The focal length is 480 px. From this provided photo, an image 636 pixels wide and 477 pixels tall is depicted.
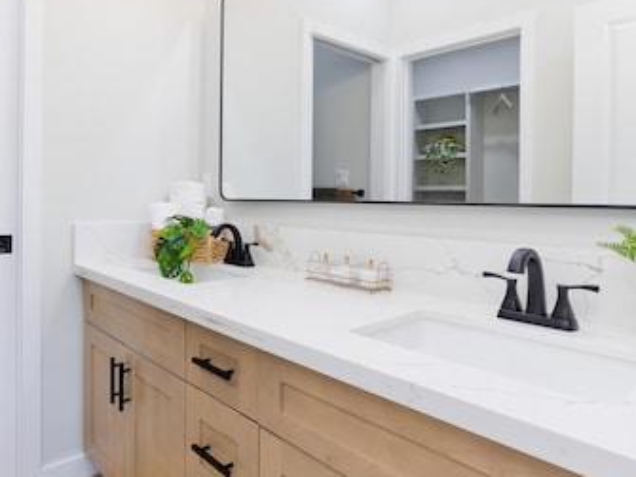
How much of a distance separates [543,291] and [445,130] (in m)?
0.50

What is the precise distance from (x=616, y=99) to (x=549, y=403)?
730 millimetres

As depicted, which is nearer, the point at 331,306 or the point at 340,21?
the point at 331,306

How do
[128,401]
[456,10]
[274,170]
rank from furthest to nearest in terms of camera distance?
[274,170] > [128,401] > [456,10]

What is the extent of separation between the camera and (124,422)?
61.5 inches

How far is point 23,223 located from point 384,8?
4.66 ft

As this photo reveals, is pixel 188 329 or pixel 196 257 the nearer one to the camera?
pixel 188 329

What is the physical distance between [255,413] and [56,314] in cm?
113

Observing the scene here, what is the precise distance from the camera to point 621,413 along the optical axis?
2.17 ft

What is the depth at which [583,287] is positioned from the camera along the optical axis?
3.47 ft

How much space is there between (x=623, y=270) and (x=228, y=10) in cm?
172

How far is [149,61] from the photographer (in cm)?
196

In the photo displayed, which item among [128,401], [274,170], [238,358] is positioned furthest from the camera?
[274,170]

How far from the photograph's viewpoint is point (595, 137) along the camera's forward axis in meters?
1.11

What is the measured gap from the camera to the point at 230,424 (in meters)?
1.11

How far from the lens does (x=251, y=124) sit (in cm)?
193

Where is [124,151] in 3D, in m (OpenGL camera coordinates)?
(-0.81, 0.37, -1.91)

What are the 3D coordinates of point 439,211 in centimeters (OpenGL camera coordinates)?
(33, 8, -140)

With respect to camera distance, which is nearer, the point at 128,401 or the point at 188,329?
the point at 188,329

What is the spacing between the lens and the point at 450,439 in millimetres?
734

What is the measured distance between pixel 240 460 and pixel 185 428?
247 mm

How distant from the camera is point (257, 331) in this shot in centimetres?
99

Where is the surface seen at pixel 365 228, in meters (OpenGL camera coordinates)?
(0.14, 0.04, -1.58)
